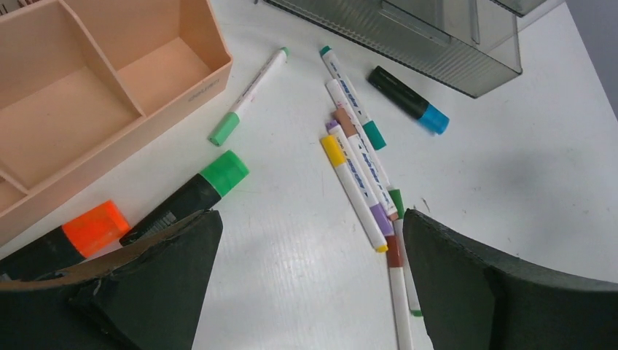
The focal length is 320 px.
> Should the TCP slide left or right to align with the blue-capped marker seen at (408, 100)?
right
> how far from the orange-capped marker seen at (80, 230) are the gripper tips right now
16.4 centimeters
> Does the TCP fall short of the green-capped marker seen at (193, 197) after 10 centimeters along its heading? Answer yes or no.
no
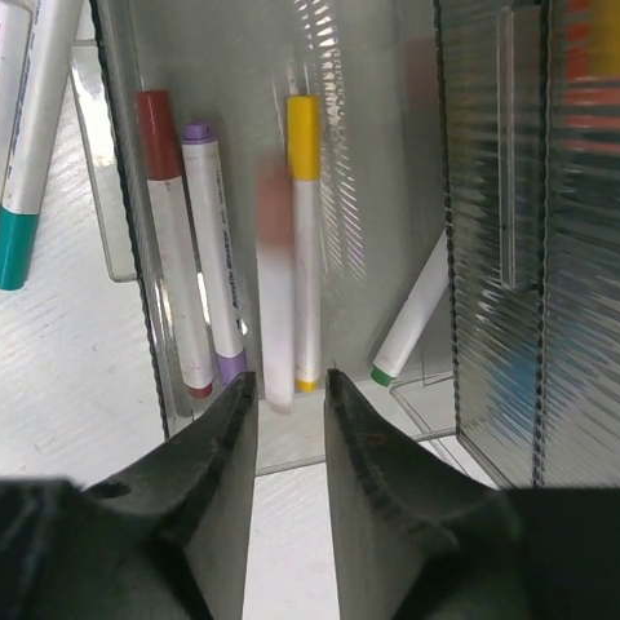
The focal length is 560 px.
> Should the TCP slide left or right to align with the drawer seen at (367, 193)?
right
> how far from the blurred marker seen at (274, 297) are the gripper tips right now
8.8 centimeters
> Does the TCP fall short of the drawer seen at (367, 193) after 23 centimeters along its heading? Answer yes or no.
no
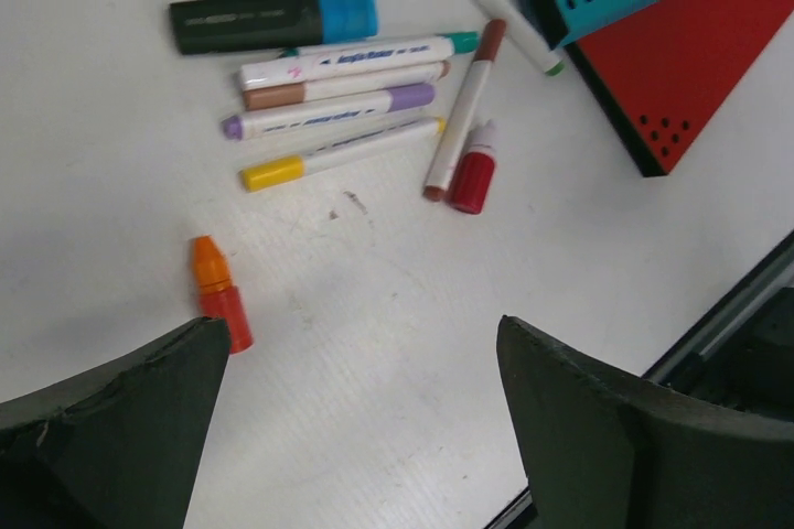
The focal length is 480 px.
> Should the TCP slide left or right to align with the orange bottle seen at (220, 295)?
left
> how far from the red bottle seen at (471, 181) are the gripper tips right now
16.6 centimeters
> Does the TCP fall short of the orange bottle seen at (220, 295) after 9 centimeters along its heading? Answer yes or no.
no
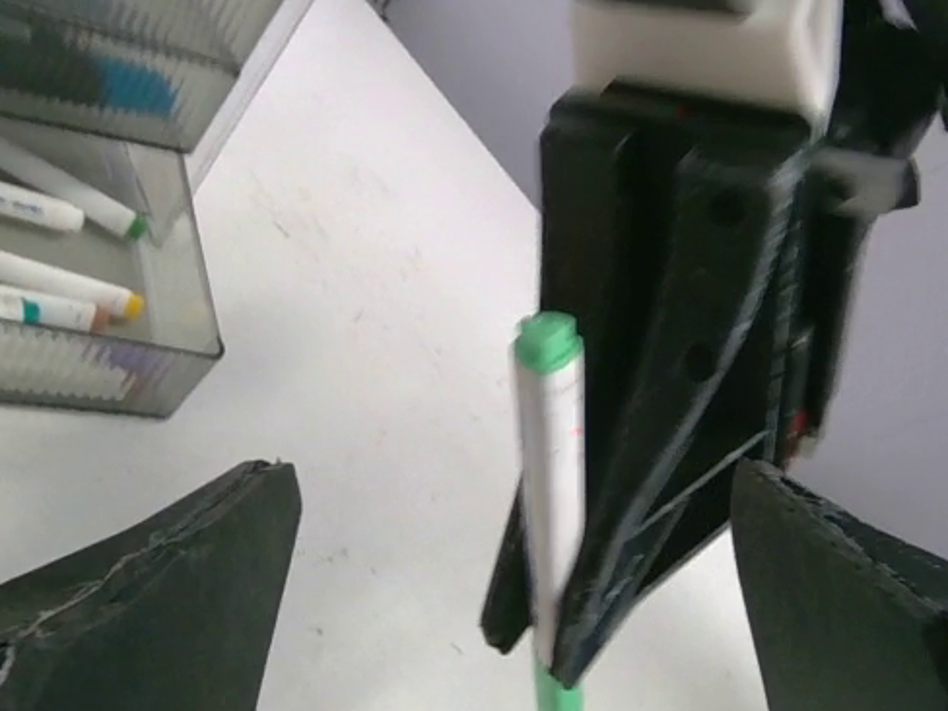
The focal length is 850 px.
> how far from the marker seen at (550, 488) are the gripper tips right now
3.2 centimeters
